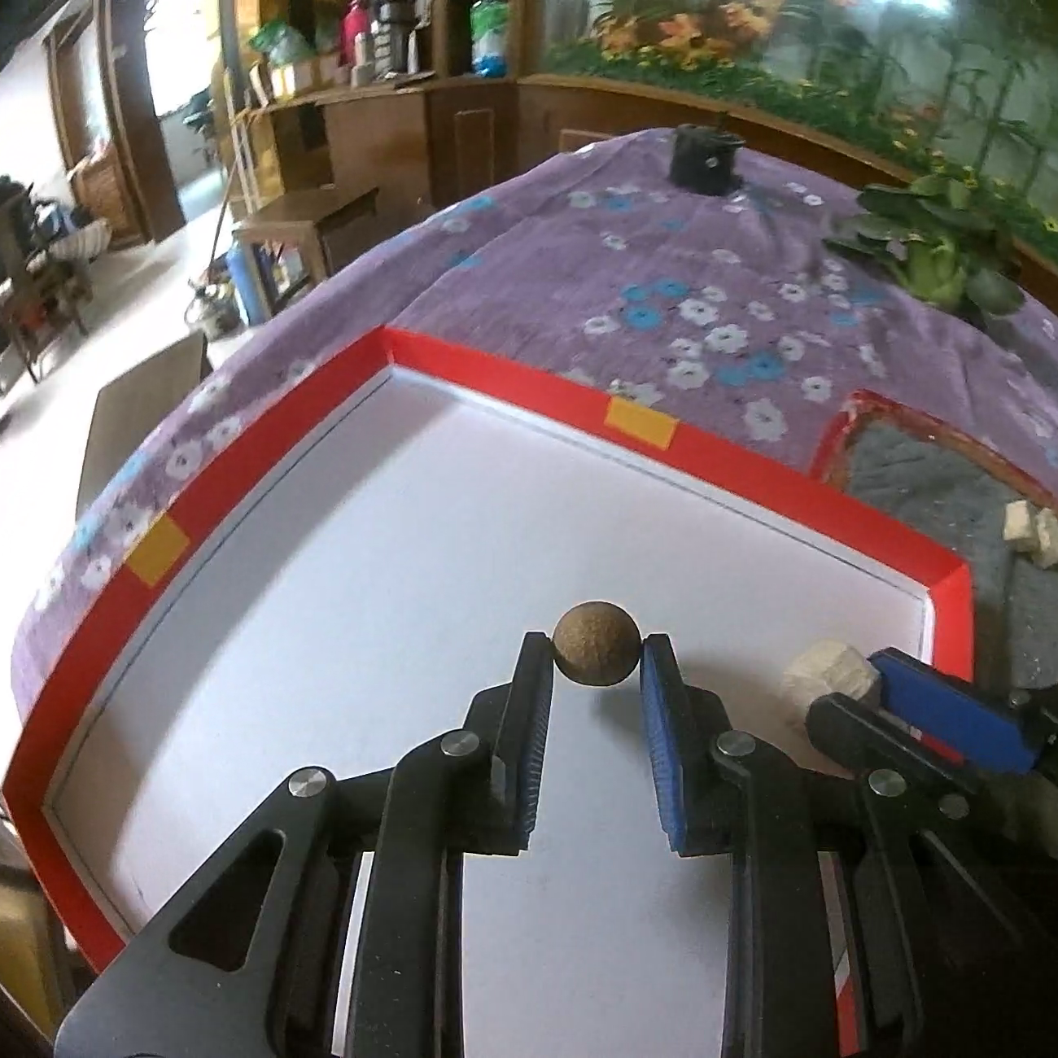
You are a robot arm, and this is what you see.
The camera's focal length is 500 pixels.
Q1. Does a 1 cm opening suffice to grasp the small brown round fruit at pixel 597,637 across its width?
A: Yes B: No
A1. B

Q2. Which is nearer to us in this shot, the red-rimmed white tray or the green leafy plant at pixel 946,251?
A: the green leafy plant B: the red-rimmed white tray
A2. B

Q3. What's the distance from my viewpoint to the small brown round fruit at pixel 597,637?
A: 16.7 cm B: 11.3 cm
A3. B

